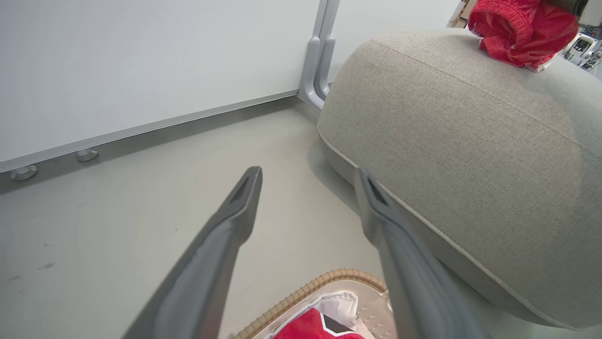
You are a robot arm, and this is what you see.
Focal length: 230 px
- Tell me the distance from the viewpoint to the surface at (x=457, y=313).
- 52 mm.
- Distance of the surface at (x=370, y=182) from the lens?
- 98 mm.
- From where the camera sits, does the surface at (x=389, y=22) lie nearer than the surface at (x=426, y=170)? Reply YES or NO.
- NO.
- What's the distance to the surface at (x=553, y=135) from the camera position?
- 269 mm.
